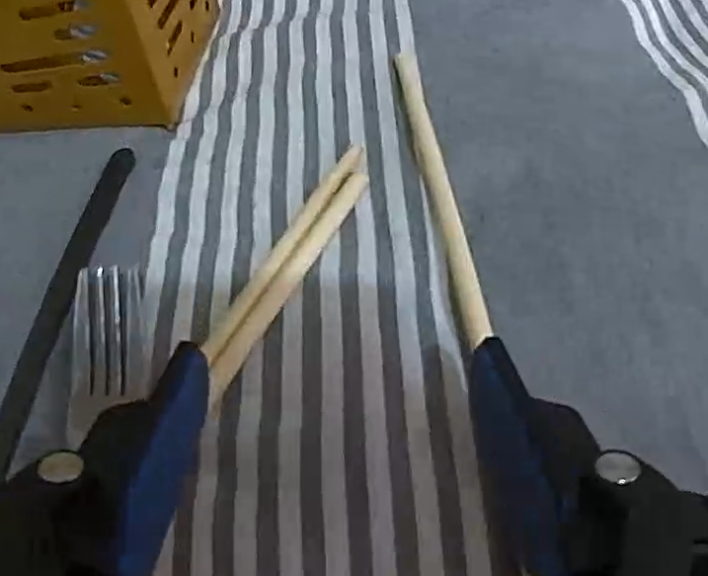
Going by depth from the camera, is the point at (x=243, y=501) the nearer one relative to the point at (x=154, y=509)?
No
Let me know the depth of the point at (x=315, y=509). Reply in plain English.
The distance from the camera to the point at (x=315, y=509) is 5.2 inches.
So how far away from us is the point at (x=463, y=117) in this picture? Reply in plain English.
The distance from the camera to the point at (x=463, y=117) is 7.4 inches.
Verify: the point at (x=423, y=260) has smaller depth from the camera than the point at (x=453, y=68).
Yes
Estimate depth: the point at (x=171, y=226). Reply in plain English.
From the lens, the point at (x=171, y=226) is about 7.0 inches away.
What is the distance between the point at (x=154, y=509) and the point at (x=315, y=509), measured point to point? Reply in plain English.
The real-world distance between the point at (x=154, y=509) and the point at (x=315, y=509) is approximately 2.1 inches.
